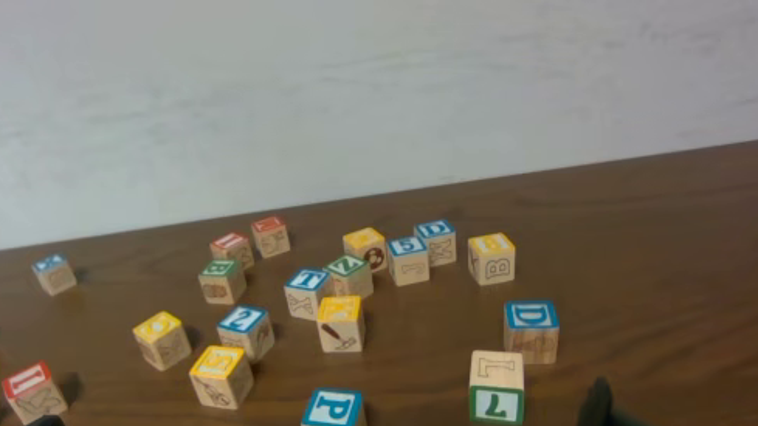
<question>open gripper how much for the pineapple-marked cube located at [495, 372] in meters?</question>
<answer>0.028 metres</answer>
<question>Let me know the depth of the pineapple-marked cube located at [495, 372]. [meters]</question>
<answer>0.293 metres</answer>
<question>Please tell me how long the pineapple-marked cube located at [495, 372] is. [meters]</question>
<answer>0.041 metres</answer>
